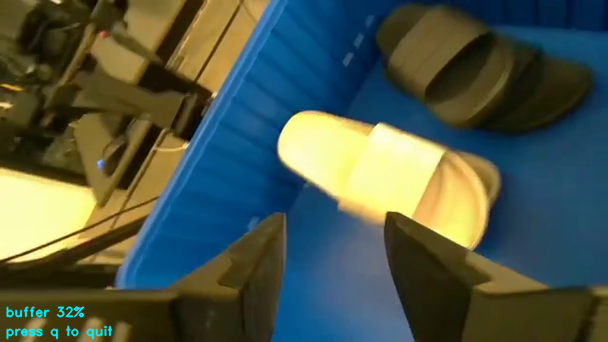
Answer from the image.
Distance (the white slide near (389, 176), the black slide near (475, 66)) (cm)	14
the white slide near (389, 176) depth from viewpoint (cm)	28
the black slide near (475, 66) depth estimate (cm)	30
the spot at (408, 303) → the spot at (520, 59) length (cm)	31
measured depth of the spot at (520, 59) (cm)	30
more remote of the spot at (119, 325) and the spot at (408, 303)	spot at (408, 303)
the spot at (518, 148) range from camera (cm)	33
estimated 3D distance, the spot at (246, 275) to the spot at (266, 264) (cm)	1
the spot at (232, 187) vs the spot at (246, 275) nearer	spot at (246, 275)
